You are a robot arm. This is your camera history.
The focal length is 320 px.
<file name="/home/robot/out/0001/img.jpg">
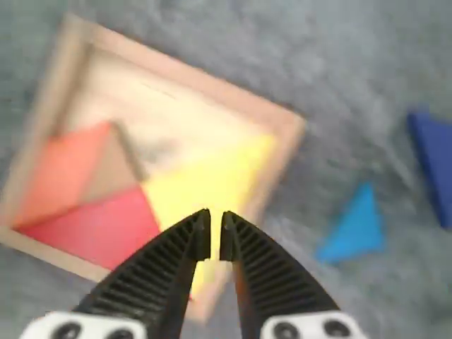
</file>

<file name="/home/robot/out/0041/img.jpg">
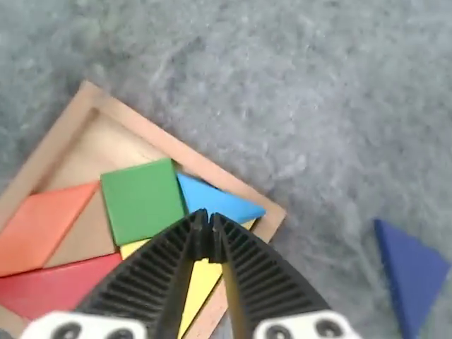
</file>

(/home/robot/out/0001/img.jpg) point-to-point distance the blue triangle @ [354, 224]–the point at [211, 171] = 7.8 cm
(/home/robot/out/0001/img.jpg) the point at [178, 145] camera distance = 16.3 cm
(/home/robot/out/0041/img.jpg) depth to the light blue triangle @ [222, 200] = 16.0 cm
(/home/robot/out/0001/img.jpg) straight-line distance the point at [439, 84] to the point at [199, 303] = 16.6 cm
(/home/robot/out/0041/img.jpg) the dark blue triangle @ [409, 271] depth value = 17.0 cm
